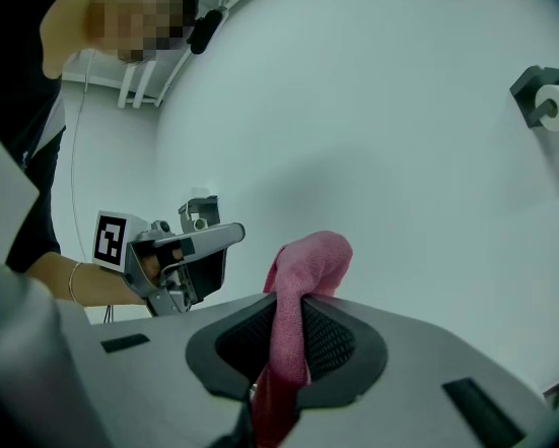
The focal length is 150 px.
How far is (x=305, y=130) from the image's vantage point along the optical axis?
1.126ft

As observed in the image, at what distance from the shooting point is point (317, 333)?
0.077 meters

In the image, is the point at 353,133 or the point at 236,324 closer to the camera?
the point at 236,324

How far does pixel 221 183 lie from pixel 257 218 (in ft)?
0.763

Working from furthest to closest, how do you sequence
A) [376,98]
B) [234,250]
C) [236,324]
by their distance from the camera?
[234,250]
[376,98]
[236,324]

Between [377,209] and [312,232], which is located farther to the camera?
[312,232]

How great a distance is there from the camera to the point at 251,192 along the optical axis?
1.553 ft

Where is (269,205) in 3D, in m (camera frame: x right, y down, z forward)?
(-0.029, -0.052, 0.435)

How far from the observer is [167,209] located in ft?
3.349

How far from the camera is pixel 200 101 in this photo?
2.216 feet

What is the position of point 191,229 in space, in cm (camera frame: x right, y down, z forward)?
(-33.7, 2.1, 54.8)

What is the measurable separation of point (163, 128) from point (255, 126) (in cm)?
134.7

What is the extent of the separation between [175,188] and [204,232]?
38.57 inches

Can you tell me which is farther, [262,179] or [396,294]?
[262,179]

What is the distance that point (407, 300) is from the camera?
24.2 cm

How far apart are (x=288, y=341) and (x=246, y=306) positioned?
0.117ft

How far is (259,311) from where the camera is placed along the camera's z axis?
0.264 feet

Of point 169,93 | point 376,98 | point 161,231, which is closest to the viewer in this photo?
point 161,231

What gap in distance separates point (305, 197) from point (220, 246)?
9.69 inches

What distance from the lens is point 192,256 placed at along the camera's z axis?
0.162 m

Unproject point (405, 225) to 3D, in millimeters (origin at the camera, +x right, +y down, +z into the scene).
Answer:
(240, 4, 241)

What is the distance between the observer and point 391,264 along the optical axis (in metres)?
0.262
